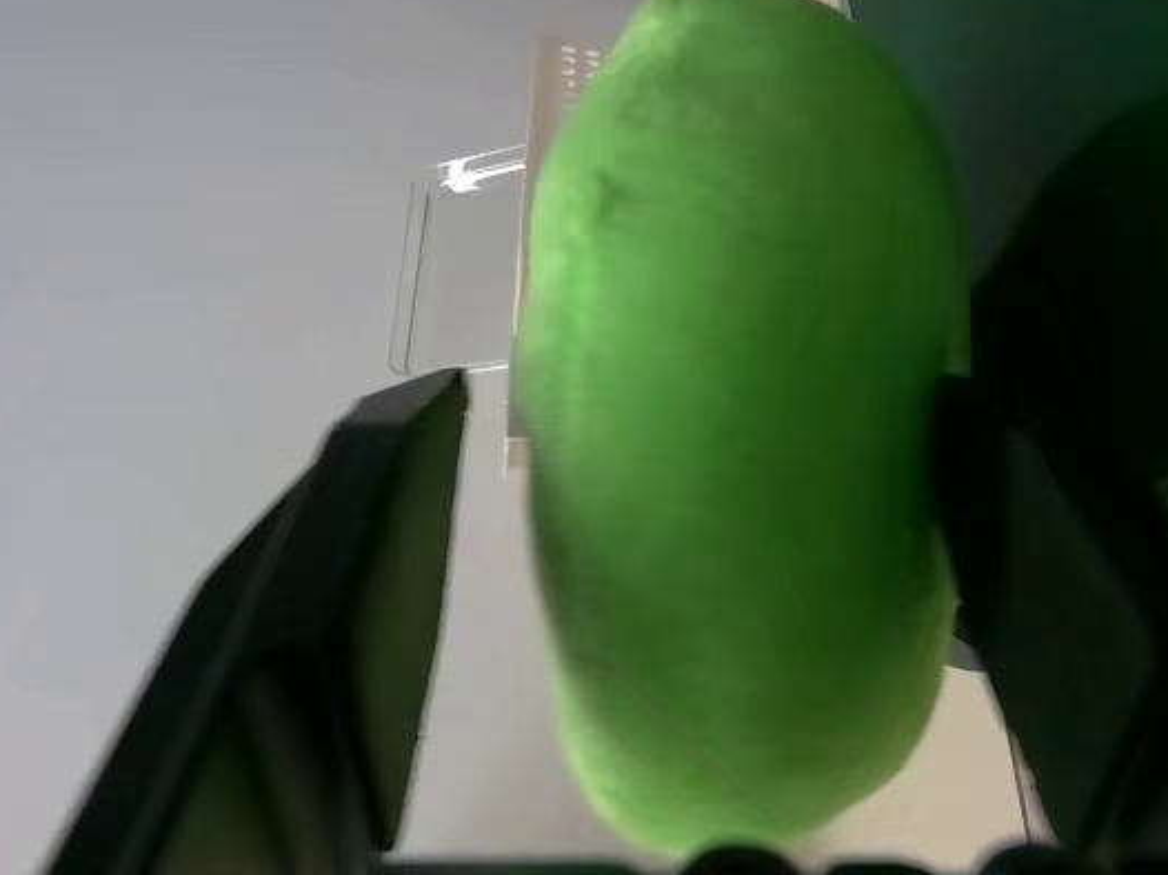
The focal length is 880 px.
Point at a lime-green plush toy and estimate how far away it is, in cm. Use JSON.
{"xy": [744, 309], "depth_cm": 7.9}
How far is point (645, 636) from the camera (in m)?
0.084
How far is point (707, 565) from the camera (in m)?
0.081
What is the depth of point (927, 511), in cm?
9.1
